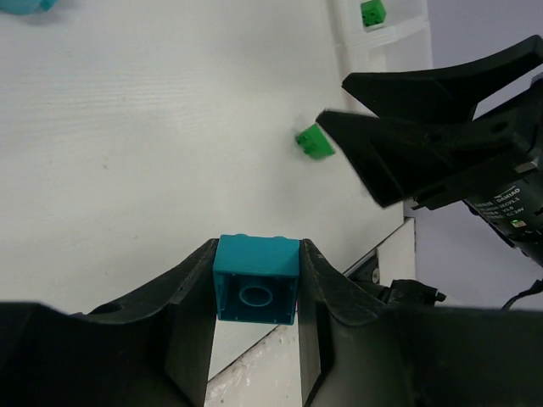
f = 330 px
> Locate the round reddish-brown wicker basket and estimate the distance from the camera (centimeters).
Not in the image.
> Is there a teal-blue brick in view?
Yes.
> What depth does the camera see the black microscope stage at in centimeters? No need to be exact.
Not in the image.
> please estimate depth for the desk near (127, 170)
(Unit: centimeters) No need to be exact.
29 centimeters.
> Please verify whether the lens is less than 60 centimeters from the tray.
Yes.
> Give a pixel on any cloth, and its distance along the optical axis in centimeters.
No cloth visible.
